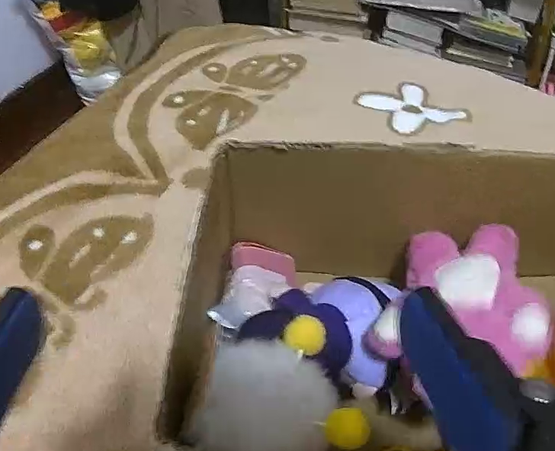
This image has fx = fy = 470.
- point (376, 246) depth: 275 millimeters
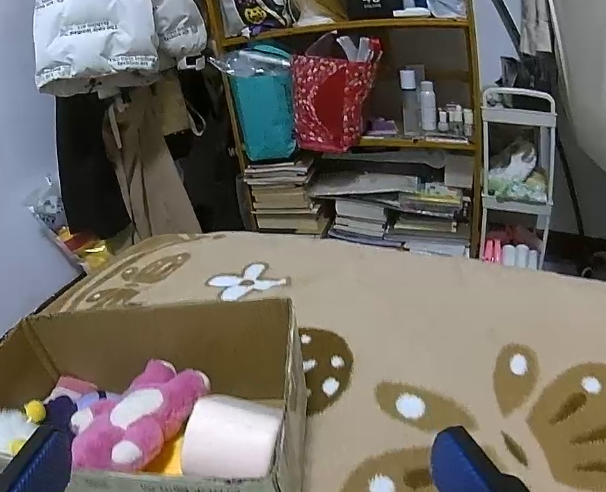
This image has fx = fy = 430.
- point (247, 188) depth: 1287 millimeters
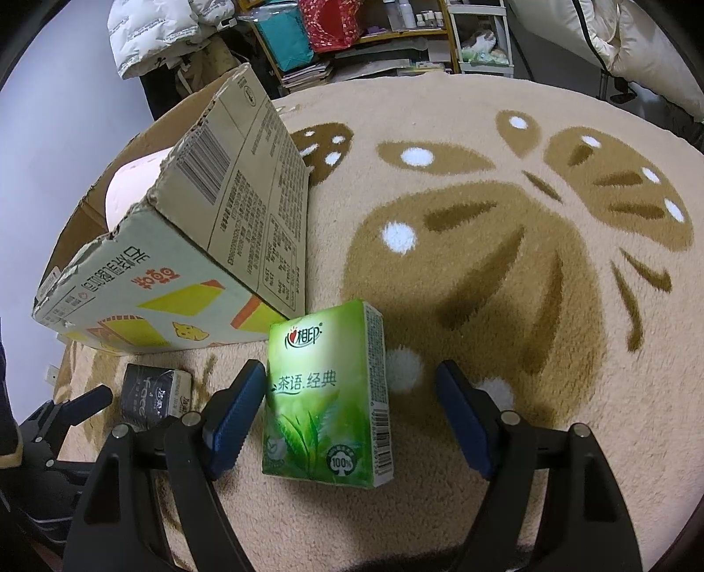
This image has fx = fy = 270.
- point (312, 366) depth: 103 millimeters
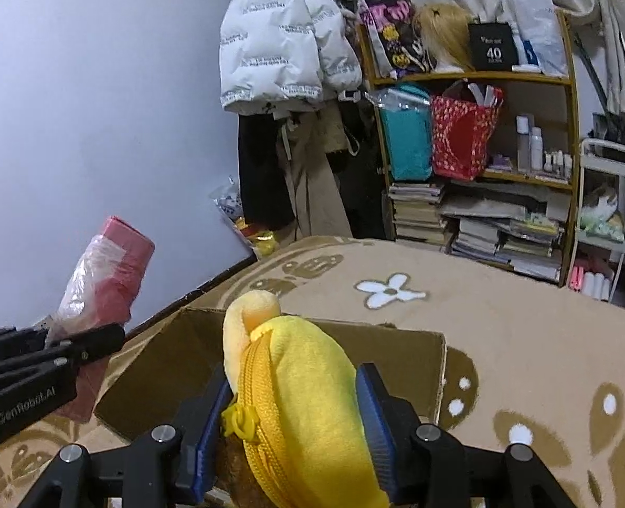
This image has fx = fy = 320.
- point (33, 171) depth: 774 millimeters
